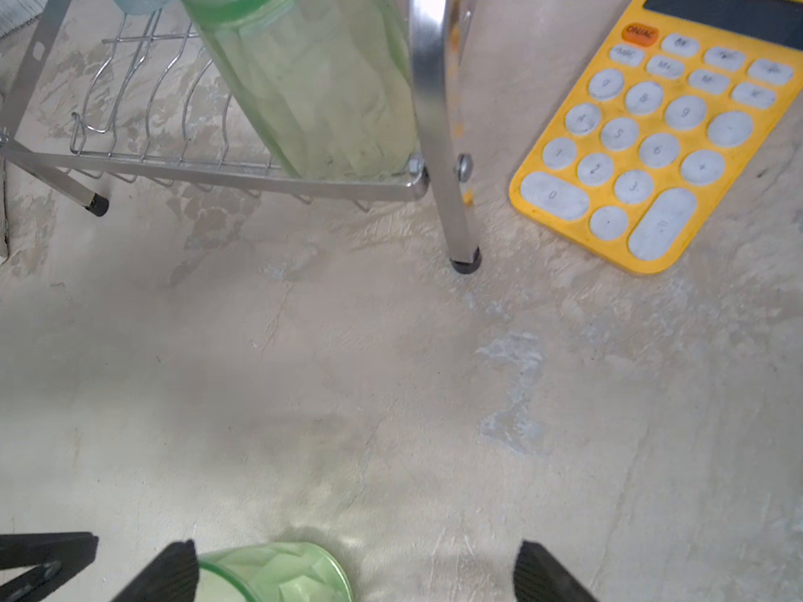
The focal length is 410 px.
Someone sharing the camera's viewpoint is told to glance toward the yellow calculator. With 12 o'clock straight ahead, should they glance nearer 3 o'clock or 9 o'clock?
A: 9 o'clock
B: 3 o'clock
B
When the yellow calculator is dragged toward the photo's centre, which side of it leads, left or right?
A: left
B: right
A
